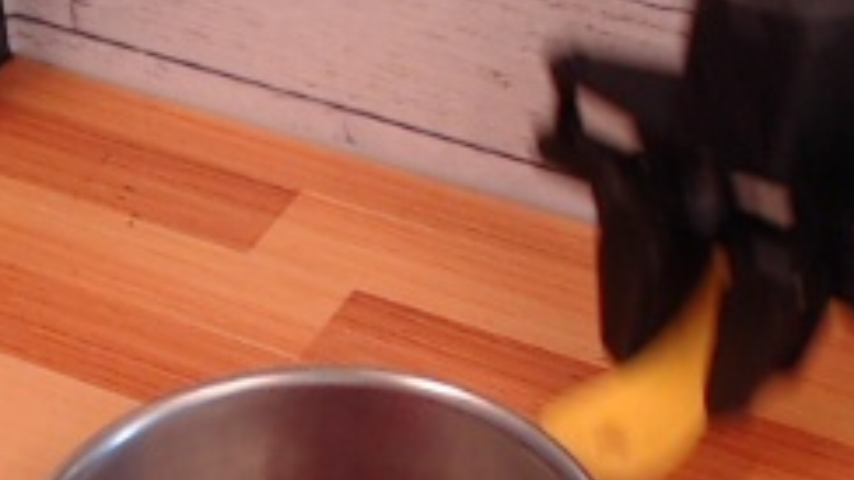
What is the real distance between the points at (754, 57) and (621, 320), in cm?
7.9
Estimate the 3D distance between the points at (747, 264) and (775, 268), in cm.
0.7
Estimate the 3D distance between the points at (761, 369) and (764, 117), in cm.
5.9
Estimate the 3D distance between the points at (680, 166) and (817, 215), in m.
0.037
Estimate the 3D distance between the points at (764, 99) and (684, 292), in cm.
7.5
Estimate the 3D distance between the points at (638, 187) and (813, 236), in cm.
4.0
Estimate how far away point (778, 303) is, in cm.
44.7
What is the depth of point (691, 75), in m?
0.437
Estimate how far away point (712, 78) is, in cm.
43.4
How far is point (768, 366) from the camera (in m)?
0.461
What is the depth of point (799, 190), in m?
0.434
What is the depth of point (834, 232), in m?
0.442
